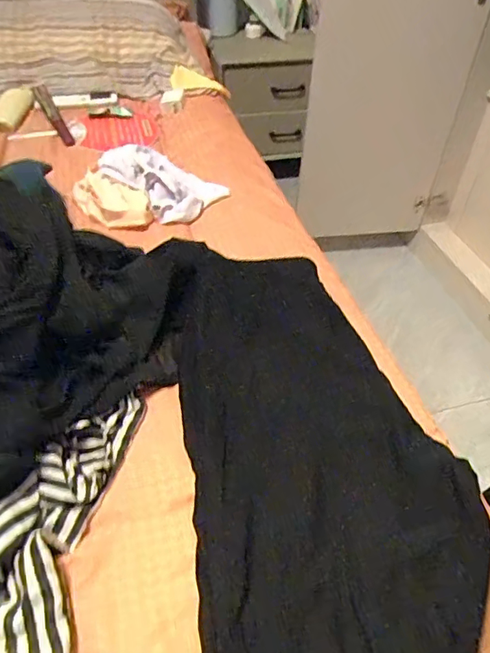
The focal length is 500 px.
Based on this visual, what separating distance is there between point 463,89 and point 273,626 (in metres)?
1.365

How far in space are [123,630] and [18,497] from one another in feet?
0.522

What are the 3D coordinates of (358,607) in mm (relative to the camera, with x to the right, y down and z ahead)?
(99, 247, 442)

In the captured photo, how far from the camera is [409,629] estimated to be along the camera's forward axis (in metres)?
0.424

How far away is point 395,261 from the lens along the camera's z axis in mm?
1574

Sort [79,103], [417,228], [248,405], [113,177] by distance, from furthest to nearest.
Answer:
[417,228], [79,103], [113,177], [248,405]

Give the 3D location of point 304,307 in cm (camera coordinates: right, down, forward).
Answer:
(8.2, -2.6, 69.6)

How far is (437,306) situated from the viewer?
1429 millimetres

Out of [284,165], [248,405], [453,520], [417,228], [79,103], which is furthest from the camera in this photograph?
[284,165]

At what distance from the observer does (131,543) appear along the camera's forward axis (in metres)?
0.483

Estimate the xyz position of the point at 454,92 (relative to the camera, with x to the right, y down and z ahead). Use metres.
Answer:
(0.543, -0.607, 1.309)

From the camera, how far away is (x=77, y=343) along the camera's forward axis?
0.608 m

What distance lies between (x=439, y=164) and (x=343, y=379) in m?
1.117

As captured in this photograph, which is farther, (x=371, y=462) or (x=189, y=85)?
(x=189, y=85)

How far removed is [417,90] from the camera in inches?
48.95

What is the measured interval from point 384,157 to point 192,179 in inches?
26.38

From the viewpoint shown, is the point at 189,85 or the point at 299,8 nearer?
the point at 189,85

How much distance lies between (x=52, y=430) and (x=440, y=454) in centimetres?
41.7

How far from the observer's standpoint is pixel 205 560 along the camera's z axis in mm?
474

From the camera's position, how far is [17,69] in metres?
1.389

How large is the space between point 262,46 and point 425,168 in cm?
86.7

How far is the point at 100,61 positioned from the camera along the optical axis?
1.366m

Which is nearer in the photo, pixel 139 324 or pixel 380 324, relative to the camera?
pixel 139 324
